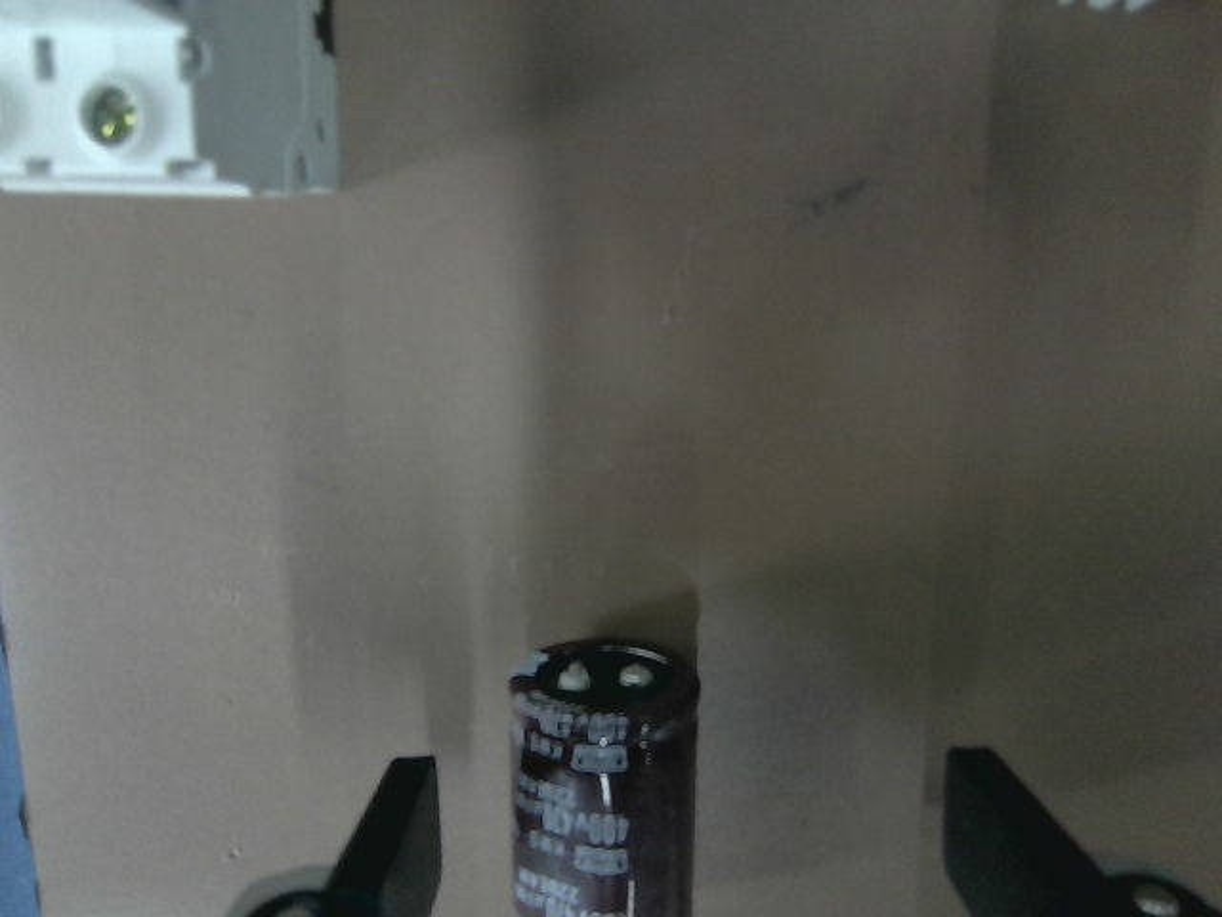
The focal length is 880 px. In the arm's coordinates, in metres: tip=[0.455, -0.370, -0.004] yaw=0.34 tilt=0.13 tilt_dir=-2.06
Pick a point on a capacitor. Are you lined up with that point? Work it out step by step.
Capacitor: pixel (602, 784)
Where the gripper would land: (684, 778)
Gap right in the image ≈ -0.011 m
Gap up in the image ≈ 0.017 m
Image right, in the arm's axes = (cos(yaw), sin(yaw)) = (cos(0.34), sin(0.34)) = (0.943, 0.333)
Image up, in the arm's axes = (-sin(yaw), cos(yaw)) = (-0.333, 0.943)
Move = gap right × image right + gap up × image up = -0.011 × (0.943, 0.333) + 0.017 × (-0.333, 0.943) = (-0.016, 0.012) m
Goal = tip + move = (0.455, -0.370) + (-0.016, 0.012) = (0.439, -0.358) m
Distance to move = √((-0.016)² + 0.012²) = 0.02000 m
Lined up (within 0.02 m)? 0.02000 ≥ 0.02, so no
